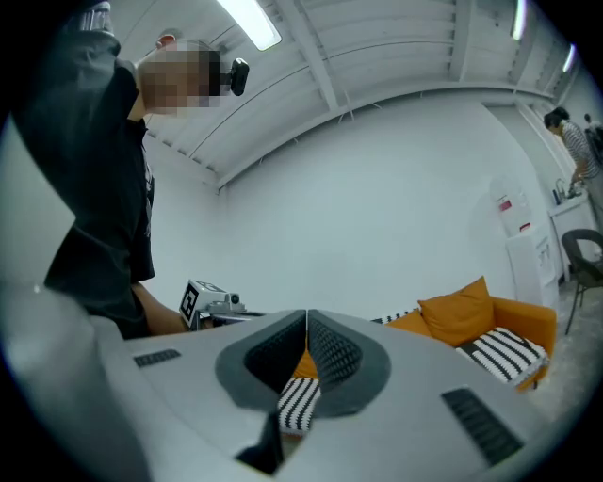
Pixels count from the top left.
distance camera to the spot at 395,207 (m) = 1.03
the spot at 224,239 camera range (m) = 1.77
closest between the spot at 350,117 and the spot at 233,192 = spot at 350,117
